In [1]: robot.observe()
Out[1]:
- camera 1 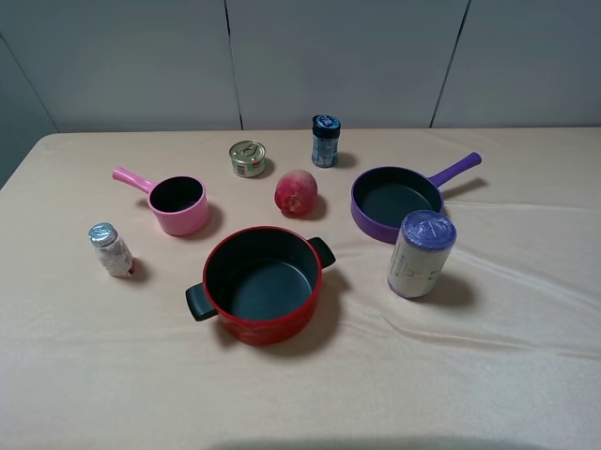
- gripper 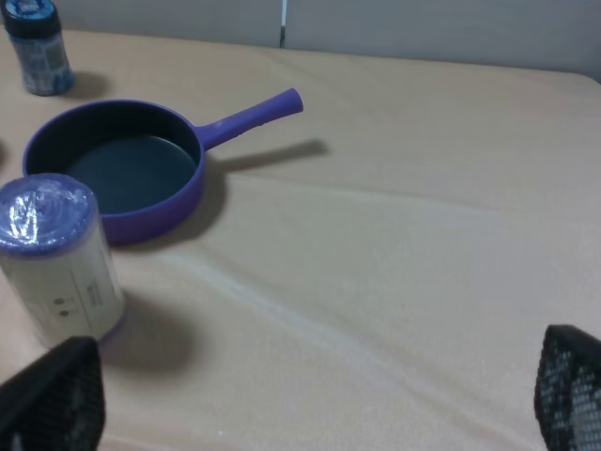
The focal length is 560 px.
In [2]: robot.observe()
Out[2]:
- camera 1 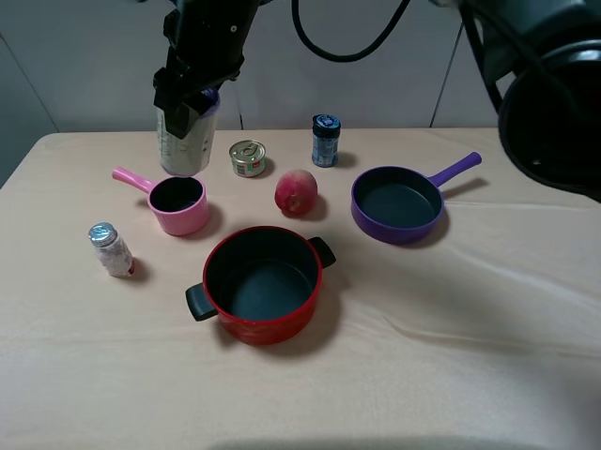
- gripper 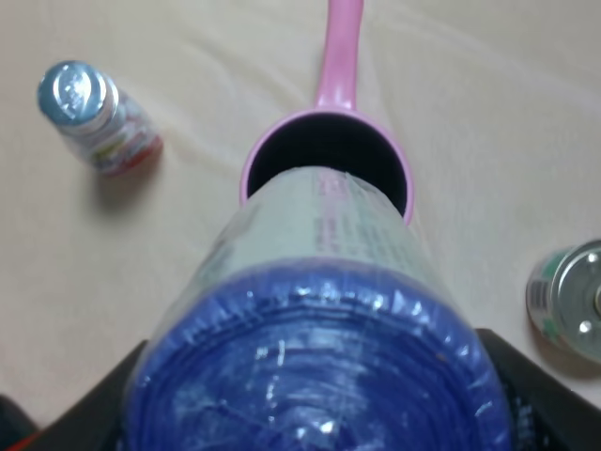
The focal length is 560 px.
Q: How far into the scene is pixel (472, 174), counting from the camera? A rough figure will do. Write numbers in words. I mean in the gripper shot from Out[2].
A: Thirty-four centimetres
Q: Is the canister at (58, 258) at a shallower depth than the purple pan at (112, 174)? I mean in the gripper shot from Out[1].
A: Yep
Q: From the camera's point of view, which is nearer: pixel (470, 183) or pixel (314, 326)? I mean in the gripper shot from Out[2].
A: Pixel (314, 326)
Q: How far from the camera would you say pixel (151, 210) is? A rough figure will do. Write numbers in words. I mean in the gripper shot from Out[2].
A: Thirty-three centimetres
